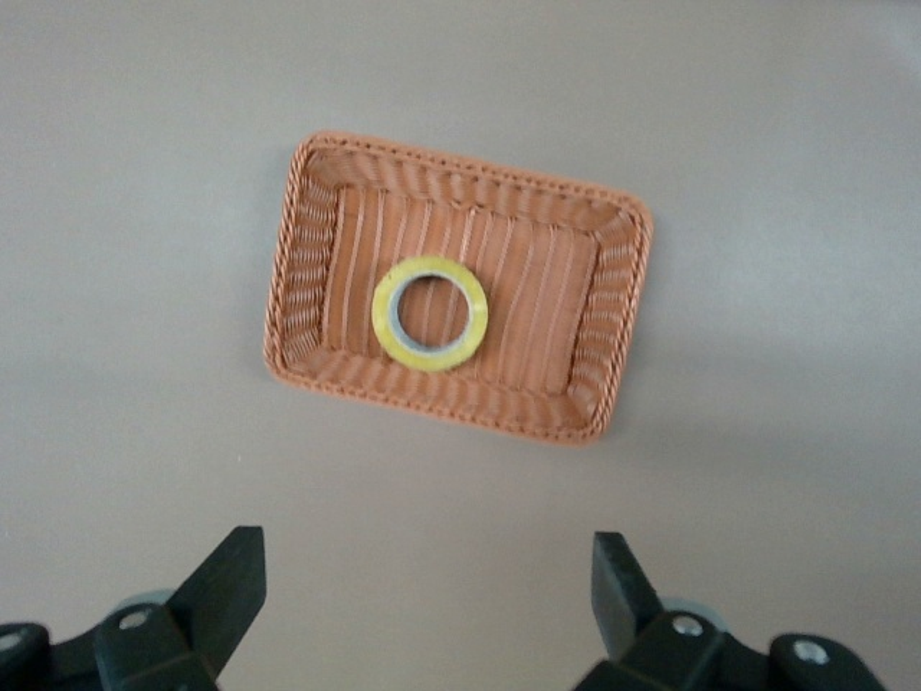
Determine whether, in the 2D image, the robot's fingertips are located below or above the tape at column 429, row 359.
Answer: below
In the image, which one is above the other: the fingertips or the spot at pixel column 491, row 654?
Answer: the fingertips
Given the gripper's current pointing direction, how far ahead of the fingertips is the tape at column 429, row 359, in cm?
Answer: 39.9 cm
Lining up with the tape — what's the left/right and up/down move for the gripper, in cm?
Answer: left 2.6 cm / up 2.0 cm
